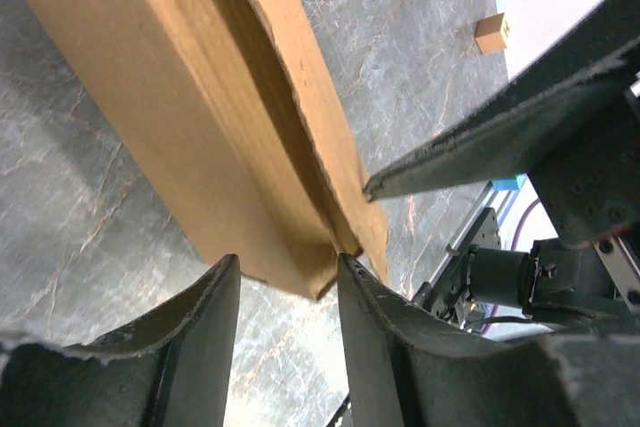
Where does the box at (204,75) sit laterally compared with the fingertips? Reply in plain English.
The left/right displacement of the box at (204,75) relative to the tool tip is 0.9 inches left.

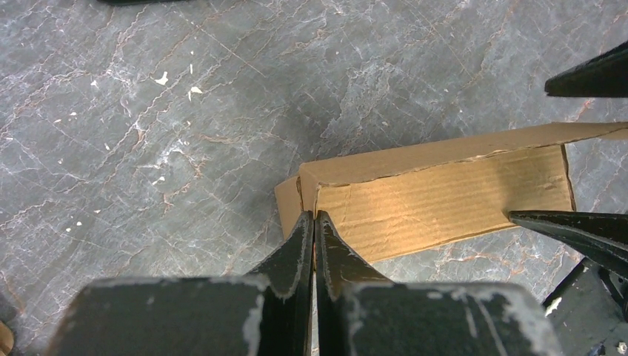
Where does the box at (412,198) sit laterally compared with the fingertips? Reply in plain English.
The left/right displacement of the box at (412,198) relative to the tool tip is 2.1 inches right.

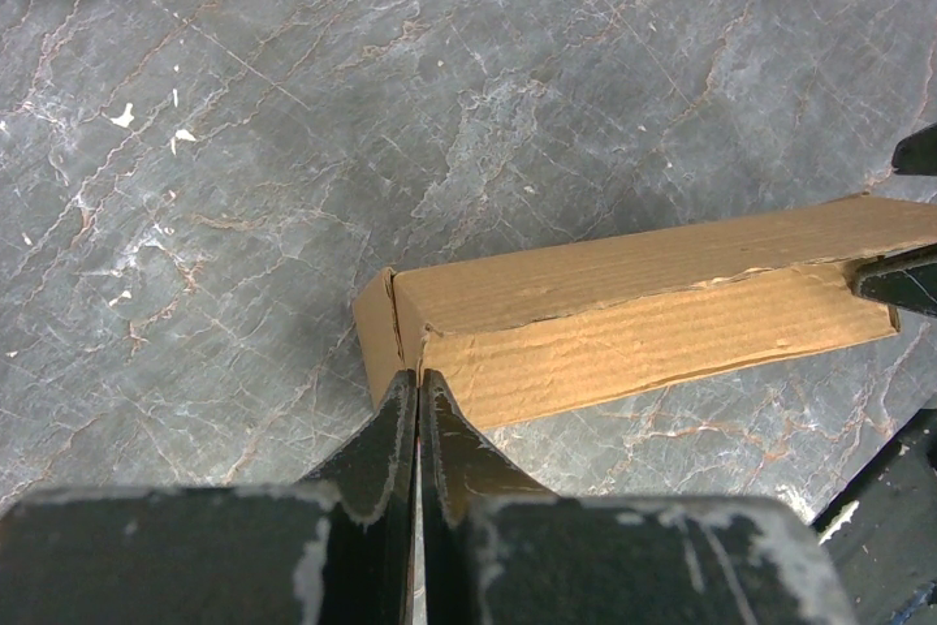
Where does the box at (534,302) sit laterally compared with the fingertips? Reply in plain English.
The left/right displacement of the box at (534,302) relative to the tool tip is 1.1 inches right.

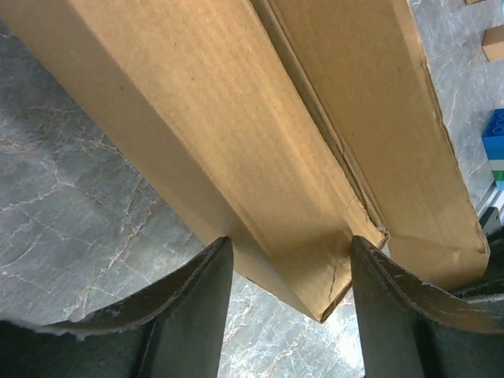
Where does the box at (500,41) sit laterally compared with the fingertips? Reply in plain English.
The left/right displacement of the box at (500,41) relative to the tool tip is 10.3 inches right.

